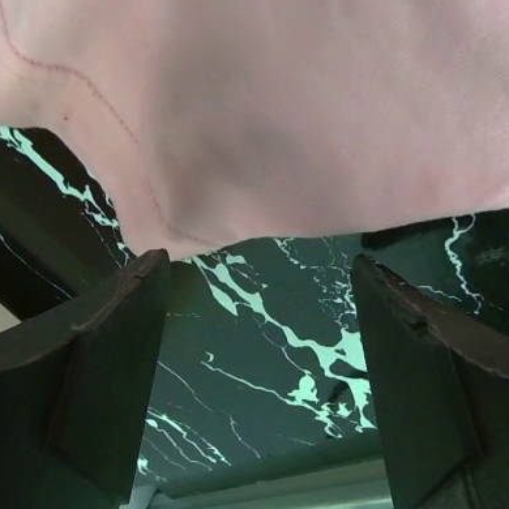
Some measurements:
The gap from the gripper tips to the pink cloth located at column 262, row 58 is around 5.9 cm.
